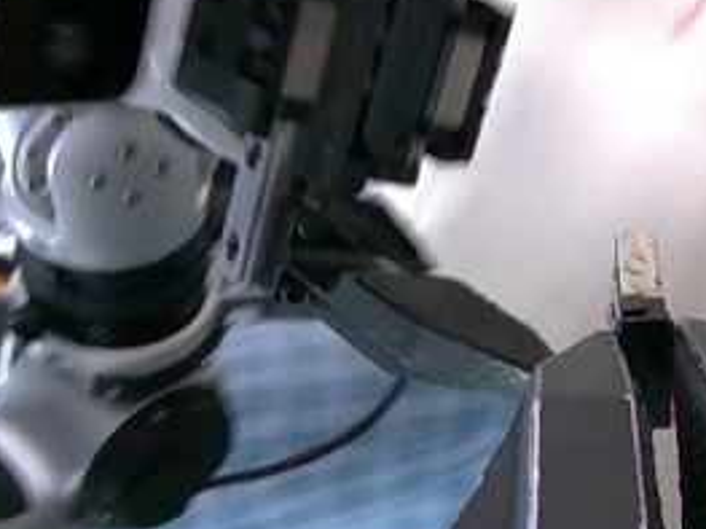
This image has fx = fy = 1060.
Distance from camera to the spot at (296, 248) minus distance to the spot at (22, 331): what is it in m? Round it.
-0.13
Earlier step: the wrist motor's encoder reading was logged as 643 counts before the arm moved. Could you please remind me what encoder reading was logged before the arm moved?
The logged encoder reading was 643 counts.
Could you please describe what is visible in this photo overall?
A silver and black robot arm with dark gripper fingers fills the left and middle of the view, and part of another dark gripper appears at the lower right. Behind them are a pale, whitish surface and a blue patterned area with a dark cable running across it. The image is somewhat blurry.
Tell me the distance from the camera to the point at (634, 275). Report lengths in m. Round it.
0.11
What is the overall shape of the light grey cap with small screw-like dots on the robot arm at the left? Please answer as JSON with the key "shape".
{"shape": "round"}
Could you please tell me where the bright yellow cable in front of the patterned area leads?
The cable is black, not yellow.
